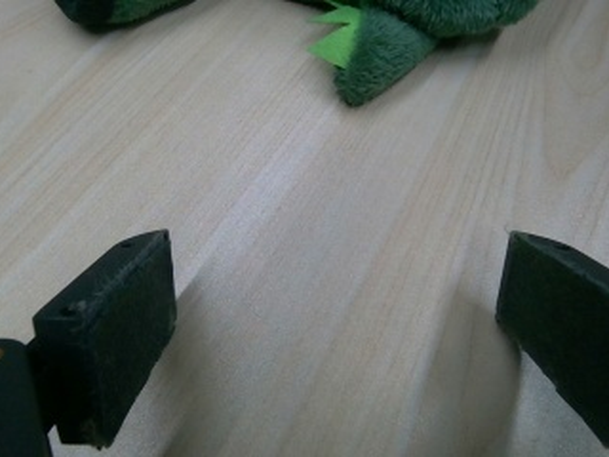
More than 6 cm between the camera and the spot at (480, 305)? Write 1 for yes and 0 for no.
1
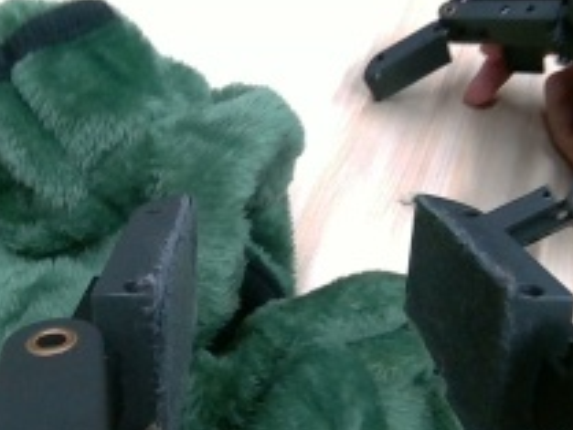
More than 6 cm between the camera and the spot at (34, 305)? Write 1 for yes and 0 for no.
1
